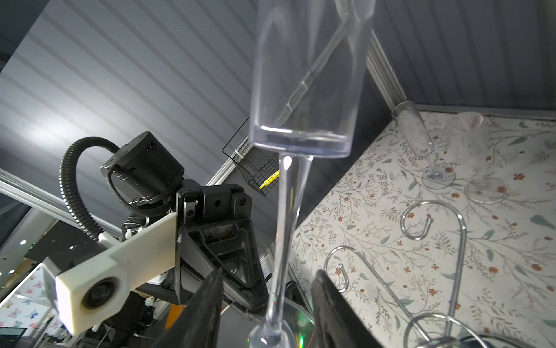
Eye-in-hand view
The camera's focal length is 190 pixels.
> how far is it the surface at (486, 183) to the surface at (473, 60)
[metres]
0.298
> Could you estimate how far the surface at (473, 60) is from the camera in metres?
0.502
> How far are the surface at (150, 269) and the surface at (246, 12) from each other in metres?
0.650
